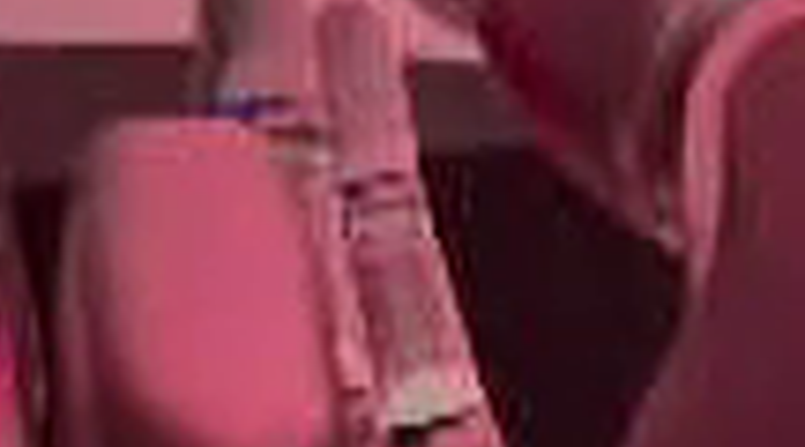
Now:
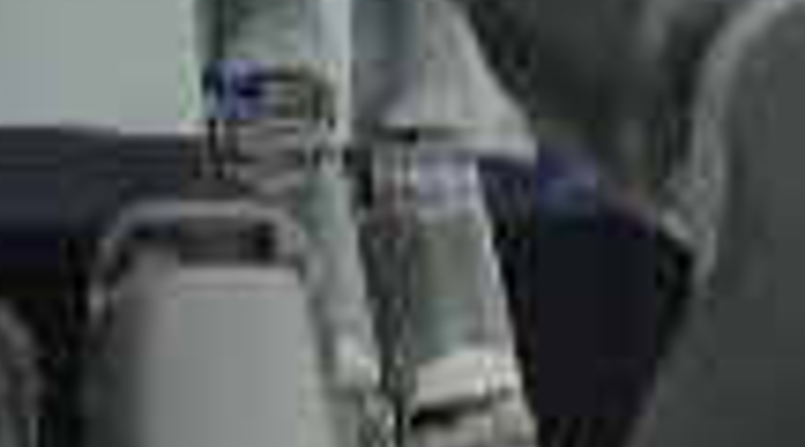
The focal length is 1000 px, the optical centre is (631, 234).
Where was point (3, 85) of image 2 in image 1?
[77, 11]
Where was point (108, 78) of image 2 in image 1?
out of view
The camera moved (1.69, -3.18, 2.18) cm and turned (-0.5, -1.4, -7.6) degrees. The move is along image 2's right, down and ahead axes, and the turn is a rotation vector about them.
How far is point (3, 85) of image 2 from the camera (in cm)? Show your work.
In image 1: (77, 11)
Lens distortion: too large to triangulate
Depth: about 17.8 cm
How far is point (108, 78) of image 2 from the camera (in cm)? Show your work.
In image 1: out of view, so can't triangulate
Depth: about 18.9 cm
